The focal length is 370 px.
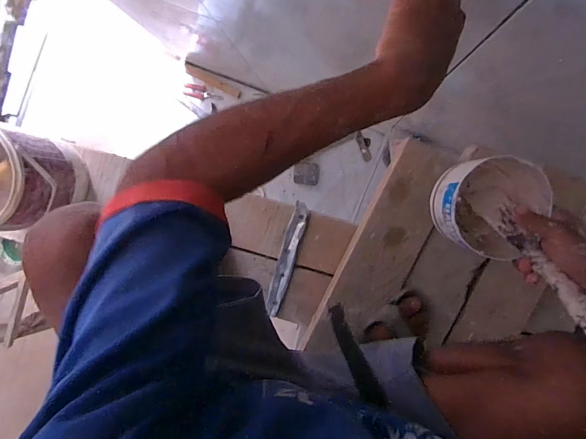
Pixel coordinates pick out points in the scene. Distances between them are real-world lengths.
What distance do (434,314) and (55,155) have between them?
2.543 feet

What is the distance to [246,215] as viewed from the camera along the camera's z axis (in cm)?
74.4

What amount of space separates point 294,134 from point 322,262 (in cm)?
50.2

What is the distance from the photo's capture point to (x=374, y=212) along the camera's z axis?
2.211 ft

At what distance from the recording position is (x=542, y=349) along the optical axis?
0.382m

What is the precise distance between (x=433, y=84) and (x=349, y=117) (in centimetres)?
8.8

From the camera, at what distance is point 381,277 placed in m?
0.683

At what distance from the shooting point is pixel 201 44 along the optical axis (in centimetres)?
148.8

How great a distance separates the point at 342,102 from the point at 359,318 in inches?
19.18

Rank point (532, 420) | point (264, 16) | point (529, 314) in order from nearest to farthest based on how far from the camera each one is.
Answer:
point (532, 420) < point (529, 314) < point (264, 16)

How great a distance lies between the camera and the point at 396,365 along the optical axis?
18.18 inches

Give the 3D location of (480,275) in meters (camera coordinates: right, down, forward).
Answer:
(0.349, 0.105, 0.679)

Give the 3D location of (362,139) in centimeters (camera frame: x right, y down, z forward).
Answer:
(28.2, -32.4, 147.6)

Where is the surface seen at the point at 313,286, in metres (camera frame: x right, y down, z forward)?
(0.044, 0.140, 0.767)

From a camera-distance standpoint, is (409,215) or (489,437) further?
(409,215)

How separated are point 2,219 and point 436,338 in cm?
79.1

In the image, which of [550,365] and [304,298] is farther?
[304,298]

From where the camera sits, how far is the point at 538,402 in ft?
1.206

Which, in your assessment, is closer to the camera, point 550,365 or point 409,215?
point 550,365

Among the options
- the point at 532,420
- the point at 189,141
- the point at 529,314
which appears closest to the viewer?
the point at 189,141

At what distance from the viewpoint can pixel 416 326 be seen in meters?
0.682

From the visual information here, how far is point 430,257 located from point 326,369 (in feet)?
1.000

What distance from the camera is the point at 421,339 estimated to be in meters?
0.686
